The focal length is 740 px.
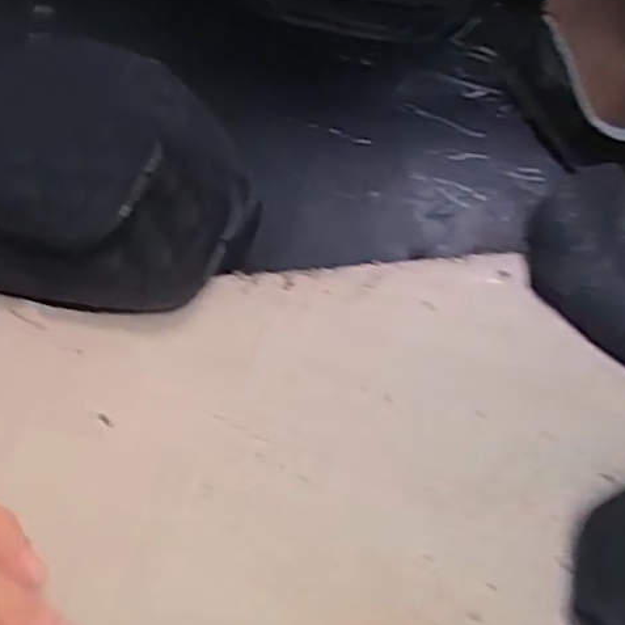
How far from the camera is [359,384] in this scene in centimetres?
25.2

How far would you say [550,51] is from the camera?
0.368 metres

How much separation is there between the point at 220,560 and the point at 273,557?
0.051ft

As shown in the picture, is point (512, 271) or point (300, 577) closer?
point (300, 577)

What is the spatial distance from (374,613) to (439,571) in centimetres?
2.4

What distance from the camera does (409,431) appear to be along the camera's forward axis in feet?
0.817

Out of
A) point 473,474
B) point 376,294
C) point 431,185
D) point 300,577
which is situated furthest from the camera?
point 431,185

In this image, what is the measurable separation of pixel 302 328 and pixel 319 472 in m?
0.054

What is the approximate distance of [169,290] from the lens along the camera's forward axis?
0.844ft

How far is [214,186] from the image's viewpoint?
0.271 m

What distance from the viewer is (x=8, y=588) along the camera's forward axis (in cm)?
17.9

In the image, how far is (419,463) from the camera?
24.2 centimetres

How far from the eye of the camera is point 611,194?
30.1cm

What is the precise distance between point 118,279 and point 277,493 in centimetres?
9.3

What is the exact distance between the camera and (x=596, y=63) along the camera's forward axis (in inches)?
16.34

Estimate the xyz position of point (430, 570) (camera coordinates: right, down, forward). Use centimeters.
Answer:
(3.5, 7.8, 22.4)

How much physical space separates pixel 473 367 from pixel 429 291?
1.37 inches

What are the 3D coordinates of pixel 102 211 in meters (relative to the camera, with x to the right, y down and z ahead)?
(-0.074, -0.036, 0.256)

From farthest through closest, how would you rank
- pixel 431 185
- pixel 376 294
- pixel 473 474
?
pixel 431 185, pixel 376 294, pixel 473 474

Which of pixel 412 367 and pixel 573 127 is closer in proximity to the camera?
pixel 412 367

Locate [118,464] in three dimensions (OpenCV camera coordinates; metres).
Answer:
(-0.061, 0.048, 0.230)

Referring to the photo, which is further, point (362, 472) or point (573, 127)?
point (573, 127)

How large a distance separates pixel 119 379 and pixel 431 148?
0.194 m
